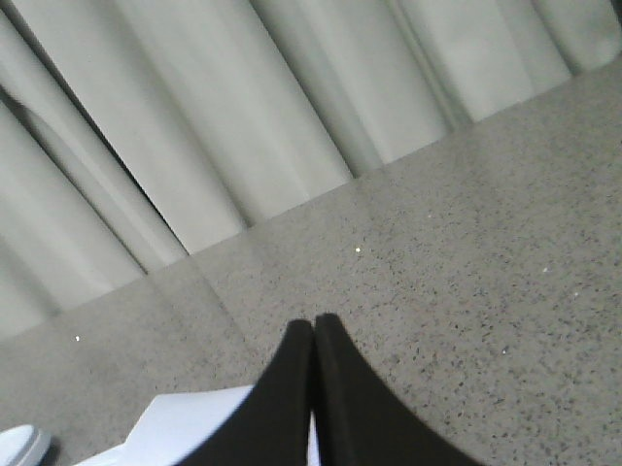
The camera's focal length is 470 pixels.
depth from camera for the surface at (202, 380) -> Estimated at 38.6 centimetres.
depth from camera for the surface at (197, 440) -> Estimated at 24.0 centimetres.
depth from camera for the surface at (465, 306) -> Estimated at 31.0 centimetres.
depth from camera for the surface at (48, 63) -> Estimated at 60.5 centimetres.
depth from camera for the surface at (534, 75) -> Estimated at 57.9 centimetres.
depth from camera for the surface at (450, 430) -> Estimated at 23.6 centimetres.
